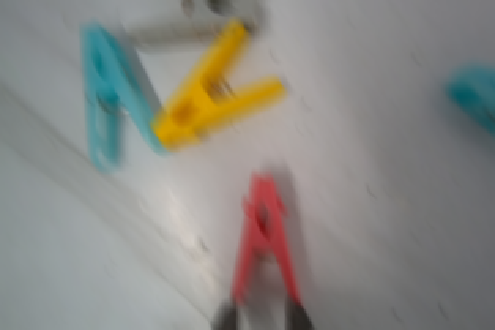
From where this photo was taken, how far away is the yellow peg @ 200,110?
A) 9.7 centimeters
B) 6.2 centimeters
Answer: A)
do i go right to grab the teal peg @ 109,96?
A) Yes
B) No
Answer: B)
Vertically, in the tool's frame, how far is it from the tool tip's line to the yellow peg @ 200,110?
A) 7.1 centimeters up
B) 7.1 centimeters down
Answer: A)
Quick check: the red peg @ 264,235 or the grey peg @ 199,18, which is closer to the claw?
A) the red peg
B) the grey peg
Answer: A)
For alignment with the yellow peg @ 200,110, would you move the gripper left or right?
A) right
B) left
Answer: B)
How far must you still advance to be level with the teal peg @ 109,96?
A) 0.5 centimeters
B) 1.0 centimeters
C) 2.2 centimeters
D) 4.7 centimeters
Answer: D)
